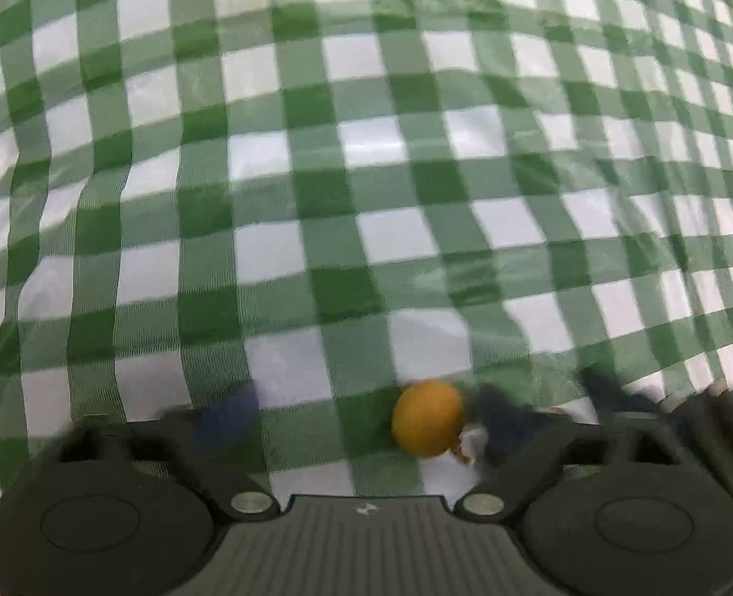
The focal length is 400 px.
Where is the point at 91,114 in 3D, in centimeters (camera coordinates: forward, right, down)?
(17.6, -16.7, -11.0)

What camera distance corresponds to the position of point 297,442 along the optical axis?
149 mm

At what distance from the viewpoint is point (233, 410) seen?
0.122m

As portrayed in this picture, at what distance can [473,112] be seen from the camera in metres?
0.206

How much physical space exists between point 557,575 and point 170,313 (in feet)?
0.549

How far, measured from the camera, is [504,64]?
8.08 inches

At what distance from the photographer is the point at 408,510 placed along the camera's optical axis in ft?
0.194

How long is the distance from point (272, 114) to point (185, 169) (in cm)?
5.6

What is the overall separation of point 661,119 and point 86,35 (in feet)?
1.313

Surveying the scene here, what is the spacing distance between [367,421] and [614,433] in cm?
9.8

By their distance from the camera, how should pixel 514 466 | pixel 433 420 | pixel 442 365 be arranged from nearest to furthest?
pixel 514 466 < pixel 433 420 < pixel 442 365

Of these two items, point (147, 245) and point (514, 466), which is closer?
point (514, 466)

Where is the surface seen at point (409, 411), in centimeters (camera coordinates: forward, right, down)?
(14.5, 1.6, 4.3)

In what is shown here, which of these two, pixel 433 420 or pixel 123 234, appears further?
pixel 123 234

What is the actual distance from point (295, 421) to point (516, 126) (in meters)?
0.199

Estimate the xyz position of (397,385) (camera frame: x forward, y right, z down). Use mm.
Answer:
(160, 13, 36)

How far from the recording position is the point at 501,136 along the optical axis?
0.674 feet

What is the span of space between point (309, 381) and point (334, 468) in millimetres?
37

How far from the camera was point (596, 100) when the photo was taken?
0.701 feet

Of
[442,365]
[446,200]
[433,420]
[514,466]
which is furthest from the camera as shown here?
[446,200]

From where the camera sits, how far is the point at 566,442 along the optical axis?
7.9cm

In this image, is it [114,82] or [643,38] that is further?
[643,38]

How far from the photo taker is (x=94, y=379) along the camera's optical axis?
14.3 centimetres
